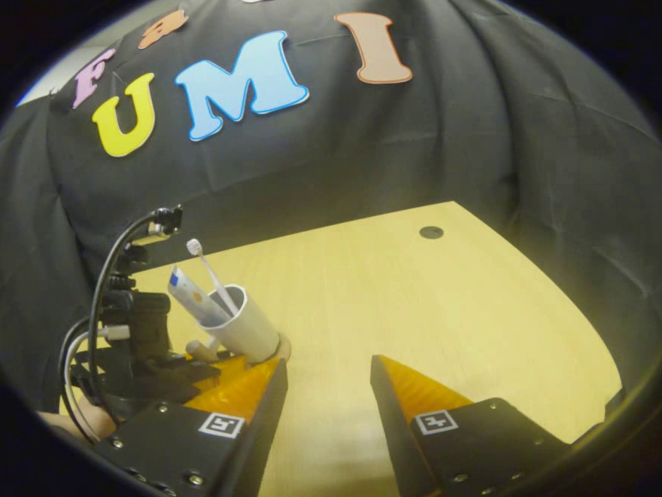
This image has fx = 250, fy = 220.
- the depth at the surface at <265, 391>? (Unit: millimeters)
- 99 mm, roughly.
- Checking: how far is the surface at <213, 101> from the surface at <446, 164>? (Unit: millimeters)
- Somewhere around 634 mm.
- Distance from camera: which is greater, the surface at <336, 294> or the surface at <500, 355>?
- The more distant is the surface at <336, 294>.
